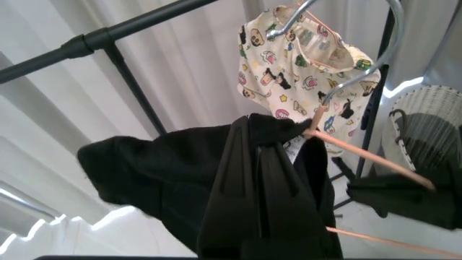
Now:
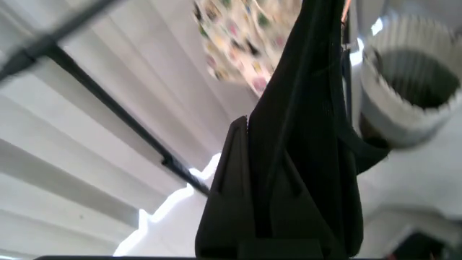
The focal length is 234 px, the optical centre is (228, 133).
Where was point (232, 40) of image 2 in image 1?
[267, 68]
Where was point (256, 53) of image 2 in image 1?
[286, 86]
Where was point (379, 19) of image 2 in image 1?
[419, 78]
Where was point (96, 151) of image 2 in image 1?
[114, 128]
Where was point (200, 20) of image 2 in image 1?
[242, 41]
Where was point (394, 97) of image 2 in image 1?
[408, 163]
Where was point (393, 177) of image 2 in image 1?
[387, 238]
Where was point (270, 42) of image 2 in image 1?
[302, 82]
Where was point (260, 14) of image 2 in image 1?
[299, 54]
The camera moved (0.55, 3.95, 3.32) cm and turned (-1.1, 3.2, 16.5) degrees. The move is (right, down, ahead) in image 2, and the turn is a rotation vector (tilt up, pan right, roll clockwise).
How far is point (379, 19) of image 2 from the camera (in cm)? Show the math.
Match in image 1: (419, 78)
Lens distortion: too large to triangulate
Depth by eye ≈ 153.5 cm
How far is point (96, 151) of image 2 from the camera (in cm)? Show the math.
Match in image 1: (114, 128)
Lens distortion: small
Without the rotation = (114, 128) rotated by (1.1, -3.2, -16.5) degrees = (100, 159)
Parallax in y = 159 − 151 = 8 px, too small to triangulate
Depth by eye ≈ 108.5 cm
